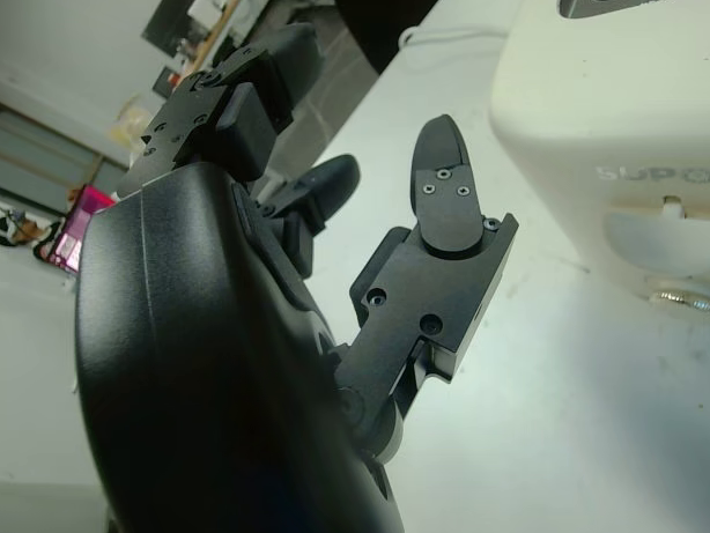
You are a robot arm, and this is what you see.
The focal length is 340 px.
* **point (x=585, y=460) to point (x=534, y=503) dist (cm):** 3.9
* **point (x=96, y=5) to point (x=7, y=471) dist (cm):** 333.4
* **point (x=615, y=427) to point (x=474, y=22) dist (cm):** 44.4
* **nearer item, point (x=474, y=22) vs point (x=5, y=37):** point (x=474, y=22)
